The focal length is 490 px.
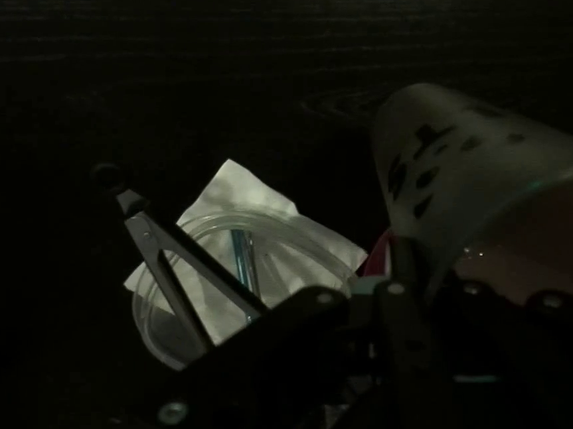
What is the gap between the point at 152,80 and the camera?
0.393 metres

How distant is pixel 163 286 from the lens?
34.8 cm

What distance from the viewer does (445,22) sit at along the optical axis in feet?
1.237

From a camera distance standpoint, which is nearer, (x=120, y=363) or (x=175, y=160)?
(x=175, y=160)

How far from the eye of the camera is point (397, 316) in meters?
0.106

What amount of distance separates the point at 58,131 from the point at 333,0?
243 mm

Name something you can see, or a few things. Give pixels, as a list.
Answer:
- cup [467, 162]

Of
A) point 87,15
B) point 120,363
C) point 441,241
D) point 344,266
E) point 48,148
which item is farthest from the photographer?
point 120,363

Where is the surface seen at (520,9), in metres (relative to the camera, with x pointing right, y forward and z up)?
(0.184, 0.373, 0.161)

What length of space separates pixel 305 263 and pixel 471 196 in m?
0.332

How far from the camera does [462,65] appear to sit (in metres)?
0.391

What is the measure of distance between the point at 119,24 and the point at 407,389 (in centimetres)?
36.9

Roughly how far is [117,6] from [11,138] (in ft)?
0.462

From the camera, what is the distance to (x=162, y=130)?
1.346 feet

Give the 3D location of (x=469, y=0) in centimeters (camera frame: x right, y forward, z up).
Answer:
(14.1, 37.0, 16.6)

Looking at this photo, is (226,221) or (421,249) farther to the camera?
(226,221)

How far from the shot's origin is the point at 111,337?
1.655 ft

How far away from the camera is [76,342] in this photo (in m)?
0.505
